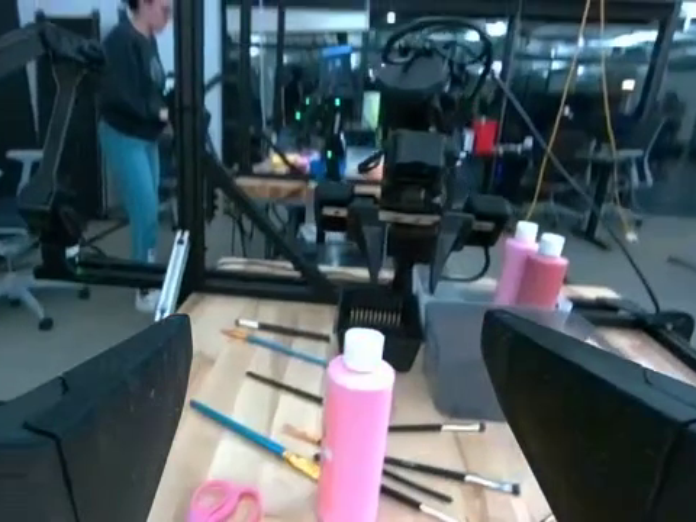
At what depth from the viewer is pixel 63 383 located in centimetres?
6.9

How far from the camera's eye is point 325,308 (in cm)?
76.7

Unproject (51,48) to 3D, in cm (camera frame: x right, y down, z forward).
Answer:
(-45.9, -33.0, 69.0)

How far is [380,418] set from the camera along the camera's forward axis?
0.337m

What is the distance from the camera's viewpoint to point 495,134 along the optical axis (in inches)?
153.56

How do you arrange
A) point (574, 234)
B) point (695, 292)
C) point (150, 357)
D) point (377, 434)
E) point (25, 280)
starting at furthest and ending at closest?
point (574, 234), point (695, 292), point (25, 280), point (377, 434), point (150, 357)

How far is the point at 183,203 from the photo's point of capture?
0.725 m

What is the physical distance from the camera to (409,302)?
0.691m

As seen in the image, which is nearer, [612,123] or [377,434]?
[377,434]

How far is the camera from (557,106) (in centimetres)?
469.7

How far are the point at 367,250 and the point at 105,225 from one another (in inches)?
151.91

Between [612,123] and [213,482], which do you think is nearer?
[213,482]

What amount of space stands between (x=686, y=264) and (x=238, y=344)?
435.9 cm

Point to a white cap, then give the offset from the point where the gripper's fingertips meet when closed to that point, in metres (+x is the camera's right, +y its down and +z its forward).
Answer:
(363, 348), offset (0.009, 0.042, 0.219)

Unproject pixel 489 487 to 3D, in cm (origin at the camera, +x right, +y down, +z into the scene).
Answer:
(12.5, 20.2, 43.3)

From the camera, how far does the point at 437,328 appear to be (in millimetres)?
551

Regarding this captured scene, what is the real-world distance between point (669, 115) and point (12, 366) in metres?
5.529

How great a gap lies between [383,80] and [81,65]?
21.79 inches
